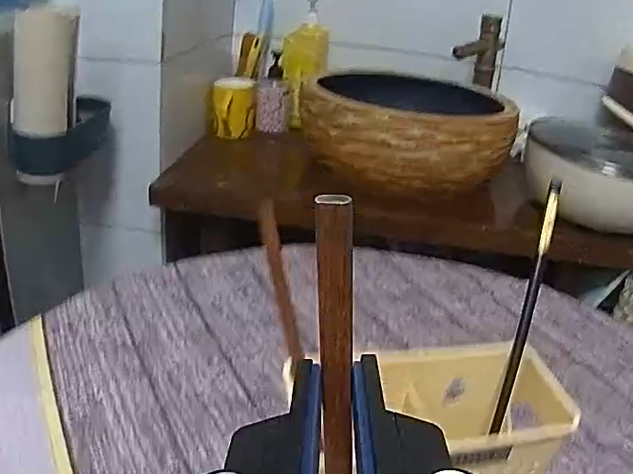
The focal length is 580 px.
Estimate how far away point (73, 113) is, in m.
0.726
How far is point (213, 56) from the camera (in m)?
1.102
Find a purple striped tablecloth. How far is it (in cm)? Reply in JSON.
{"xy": [164, 376], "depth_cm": 48.1}
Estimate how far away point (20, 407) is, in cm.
40.9
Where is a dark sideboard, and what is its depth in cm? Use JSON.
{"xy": [431, 213], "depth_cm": 87.0}
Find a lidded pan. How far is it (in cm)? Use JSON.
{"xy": [604, 178], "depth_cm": 79.7}
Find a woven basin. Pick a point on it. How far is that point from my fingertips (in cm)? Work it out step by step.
Where the fingertips would meet: at (334, 376), depth ~ 13.1 cm
Woven basin: at (409, 133), depth ~ 83.5 cm
Forward = object depth - fingertip depth = 83.5 - 13.1 = 70.4 cm
Right of the fingertips ~ 10.7 cm
Down from the fingertips ~ -16.7 cm
Straight-line distance = sqrt(forward**2 + right**2 + down**2) = sqrt(70.4**2 + 10.7**2 + (-16.7)**2) = 73.1 cm
